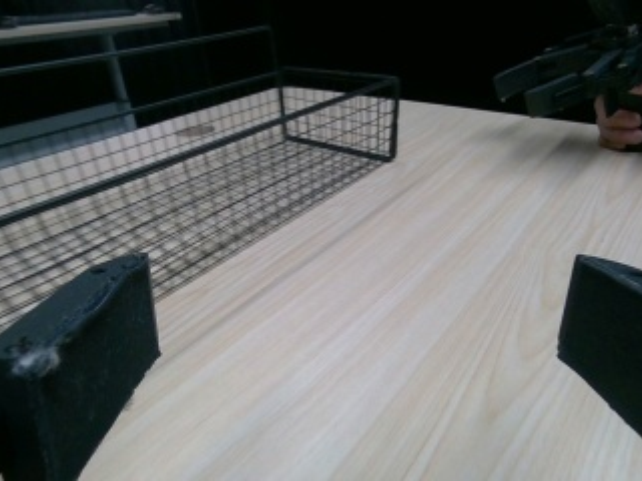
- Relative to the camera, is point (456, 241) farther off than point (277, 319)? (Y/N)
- Y.
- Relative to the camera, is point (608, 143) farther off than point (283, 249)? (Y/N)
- Y.
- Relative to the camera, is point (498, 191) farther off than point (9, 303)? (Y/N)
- Y.
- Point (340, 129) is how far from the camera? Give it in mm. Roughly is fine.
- Approximately 528 mm.
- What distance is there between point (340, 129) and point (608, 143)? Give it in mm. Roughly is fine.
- Approximately 280 mm.
